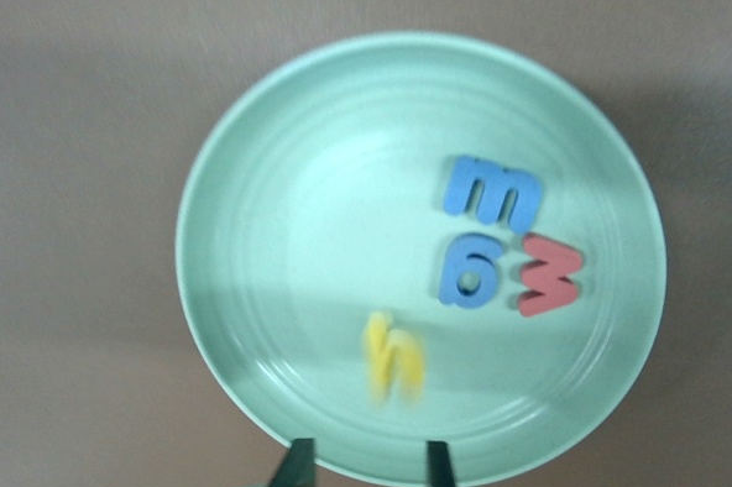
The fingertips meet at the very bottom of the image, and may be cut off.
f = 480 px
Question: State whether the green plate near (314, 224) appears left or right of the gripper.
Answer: left

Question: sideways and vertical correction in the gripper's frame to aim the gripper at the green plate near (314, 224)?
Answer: left: 2.8 cm, up: 9.2 cm

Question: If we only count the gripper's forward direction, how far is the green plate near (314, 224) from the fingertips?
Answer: 5.7 cm

